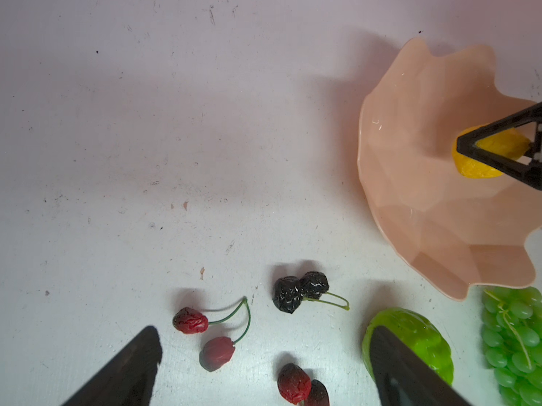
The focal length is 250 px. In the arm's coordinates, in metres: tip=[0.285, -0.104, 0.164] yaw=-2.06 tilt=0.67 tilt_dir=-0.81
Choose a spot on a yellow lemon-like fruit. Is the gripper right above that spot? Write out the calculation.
Yellow lemon-like fruit: pixel (509, 144)
Going straight down, the gripper lands at: (223, 284)
Error right in the image ≈ 0.269 m
Error up in the image ≈ 0.125 m
Image right, in the arm's axes = (cos(yaw), sin(yaw)) = (cos(-2.06), sin(-2.06)) = (-0.470, -0.883)
Image up, in the arm's axes = (-sin(yaw), cos(yaw)) = (0.883, -0.470)
Move = error right × image right + error up × image up = 0.269 × (-0.470, -0.883) + 0.125 × (0.883, -0.470) = (-0.016, -0.296) m
New position = tip + move = (0.285, -0.104) + (-0.016, -0.296) = (0.269, -0.400) m
Length of the move = √((-0.016)² + (-0.296)²) = 0.296 m
Lined up (within 0.02 m)? 0.296 ≥ 0.02, so no
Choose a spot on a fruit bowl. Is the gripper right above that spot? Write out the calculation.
Fruit bowl: pixel (456, 223)
Going straight down, the gripper lands at: (223, 284)
Error right in the image ≈ 0.273 m
Error up in the image ≈ 0.057 m
Image right, in the arm's axes = (cos(yaw), sin(yaw)) = (cos(-2.06), sin(-2.06)) = (-0.470, -0.883)
Image up, in the arm's axes = (-sin(yaw), cos(yaw)) = (0.883, -0.470)
Move = error right × image right + error up × image up = 0.273 × (-0.470, -0.883) + 0.057 × (0.883, -0.470) = (-0.078, -0.268) m
New position = tip + move = (0.285, -0.104) + (-0.078, -0.268) = (0.207, -0.372) m
Length of the move = √((-0.078)² + (-0.268)²) = 0.279 m
Lined up (within 0.02 m)? 0.279 ≥ 0.02, so no
